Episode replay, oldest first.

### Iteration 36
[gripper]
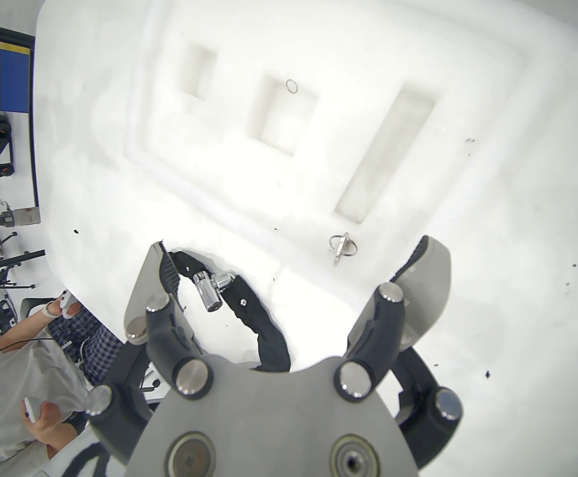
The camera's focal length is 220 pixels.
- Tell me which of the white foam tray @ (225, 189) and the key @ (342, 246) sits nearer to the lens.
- The key is closer.
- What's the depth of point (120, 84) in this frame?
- I'd say 0.264 m.
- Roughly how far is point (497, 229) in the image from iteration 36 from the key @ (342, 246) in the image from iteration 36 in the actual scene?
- Looks like 0.115 m.

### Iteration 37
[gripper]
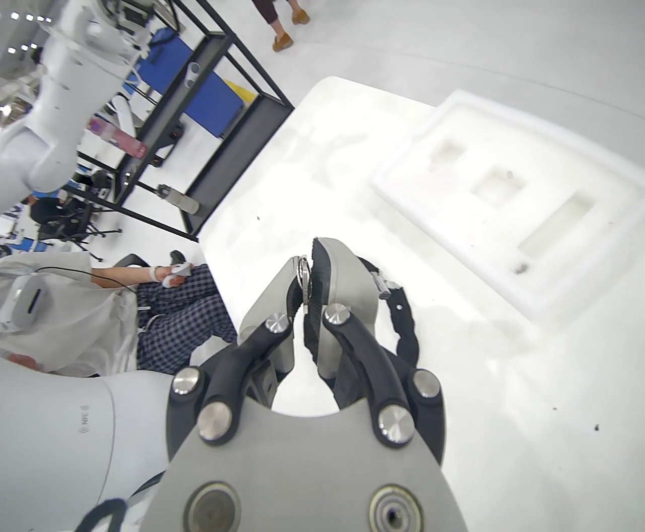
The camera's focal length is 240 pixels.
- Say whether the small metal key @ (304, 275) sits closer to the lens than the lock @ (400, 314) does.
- yes
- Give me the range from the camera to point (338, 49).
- The camera is 1.604 m from point (338, 49).
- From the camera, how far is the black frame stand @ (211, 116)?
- Somewhere near 1.903 m.
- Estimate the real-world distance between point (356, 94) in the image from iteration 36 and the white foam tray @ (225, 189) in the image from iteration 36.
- About 0.129 m apart.

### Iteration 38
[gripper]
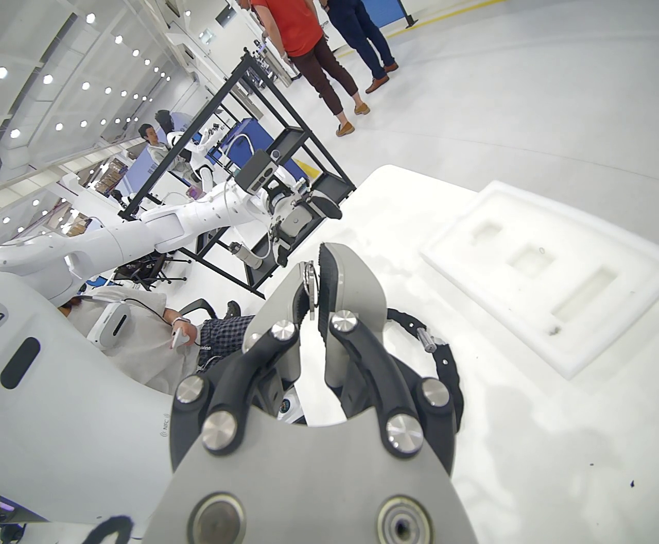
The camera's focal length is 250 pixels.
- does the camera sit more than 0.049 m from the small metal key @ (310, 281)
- yes
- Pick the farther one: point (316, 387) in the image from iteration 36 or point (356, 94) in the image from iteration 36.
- Point (356, 94) in the image from iteration 36 lies farther out.
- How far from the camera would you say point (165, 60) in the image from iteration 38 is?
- 4.989 m.

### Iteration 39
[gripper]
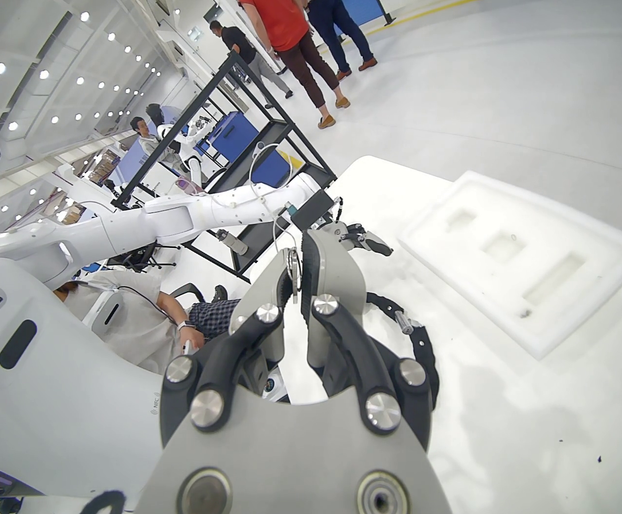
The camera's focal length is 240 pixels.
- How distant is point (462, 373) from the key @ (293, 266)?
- I get 0.385 m.
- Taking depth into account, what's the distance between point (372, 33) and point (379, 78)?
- It comes to 1.672 m.
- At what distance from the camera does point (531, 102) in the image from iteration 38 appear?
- I'd say 1.255 m.
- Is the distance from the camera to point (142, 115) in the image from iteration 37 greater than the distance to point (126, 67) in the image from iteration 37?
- yes
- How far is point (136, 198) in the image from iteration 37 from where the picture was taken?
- Roughly 2.899 m.
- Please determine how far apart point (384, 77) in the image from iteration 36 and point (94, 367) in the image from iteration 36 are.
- I'd say 1.023 m.
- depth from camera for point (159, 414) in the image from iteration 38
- 0.386 m from the camera.
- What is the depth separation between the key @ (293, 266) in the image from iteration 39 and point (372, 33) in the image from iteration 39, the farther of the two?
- Approximately 3.010 m.
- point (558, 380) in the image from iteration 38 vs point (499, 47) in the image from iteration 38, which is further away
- Point (499, 47) in the image from iteration 38, I'd say.
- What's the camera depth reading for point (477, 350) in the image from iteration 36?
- I'd say 0.170 m.
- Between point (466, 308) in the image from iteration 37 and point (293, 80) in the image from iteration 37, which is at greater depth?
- Point (293, 80) in the image from iteration 37 is the farther one.
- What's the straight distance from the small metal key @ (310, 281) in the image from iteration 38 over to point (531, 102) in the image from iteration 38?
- Approximately 1.852 m.
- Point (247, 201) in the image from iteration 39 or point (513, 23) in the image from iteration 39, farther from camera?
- Point (513, 23) in the image from iteration 39, I'd say.
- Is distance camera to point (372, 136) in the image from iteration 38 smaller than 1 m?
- no
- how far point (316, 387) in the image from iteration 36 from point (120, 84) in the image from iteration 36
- About 0.379 m apart.
